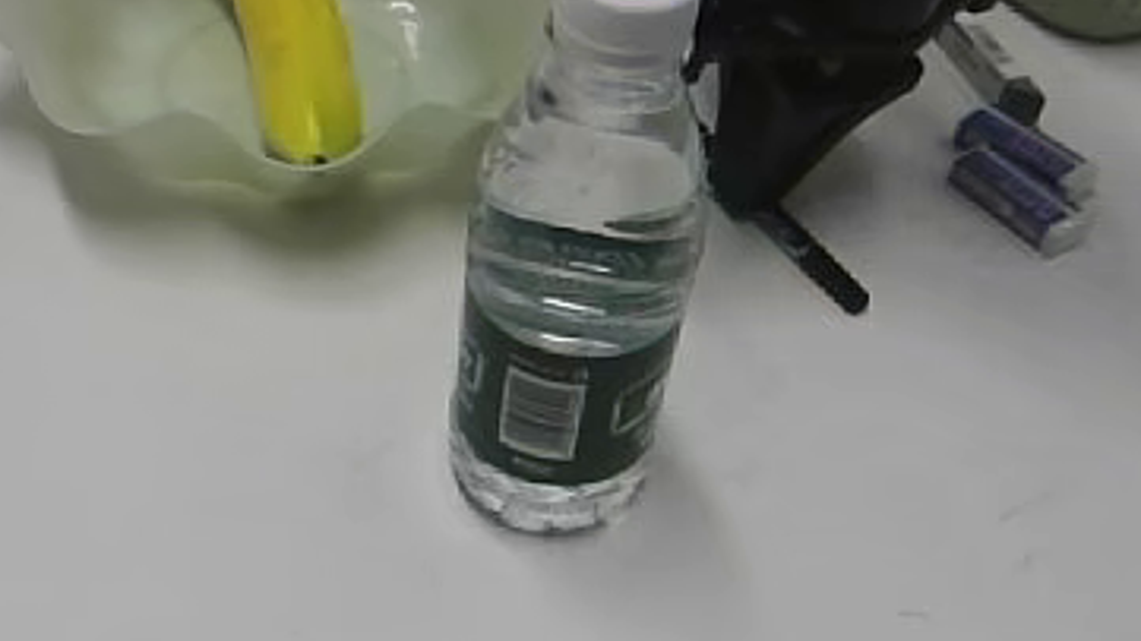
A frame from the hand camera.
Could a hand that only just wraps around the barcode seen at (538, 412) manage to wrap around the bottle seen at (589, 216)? no
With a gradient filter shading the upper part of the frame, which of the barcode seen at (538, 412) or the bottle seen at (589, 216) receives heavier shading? the bottle
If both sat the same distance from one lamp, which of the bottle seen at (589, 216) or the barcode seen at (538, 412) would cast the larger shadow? the bottle
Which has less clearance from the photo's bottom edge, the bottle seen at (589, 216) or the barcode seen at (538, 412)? the barcode
